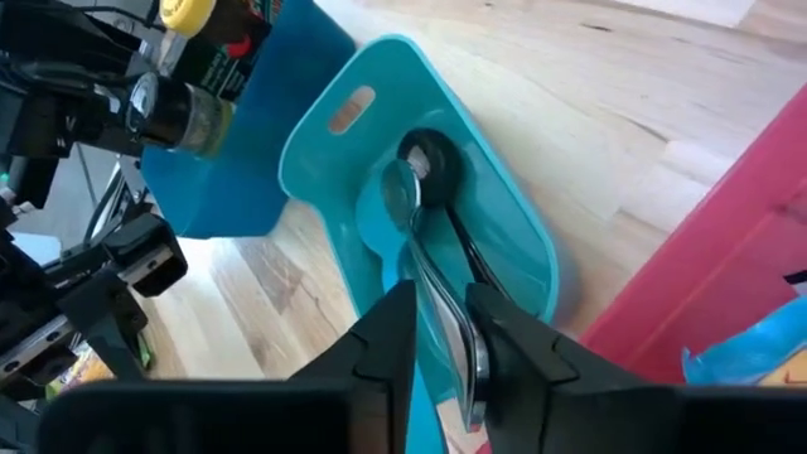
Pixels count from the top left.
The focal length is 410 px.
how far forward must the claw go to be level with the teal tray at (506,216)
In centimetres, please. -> roughly 9.1cm
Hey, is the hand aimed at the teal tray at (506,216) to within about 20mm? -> no
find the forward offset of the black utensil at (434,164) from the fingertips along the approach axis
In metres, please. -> roughly 0.111m
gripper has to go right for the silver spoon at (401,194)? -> no
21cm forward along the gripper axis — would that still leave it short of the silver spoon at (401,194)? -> no
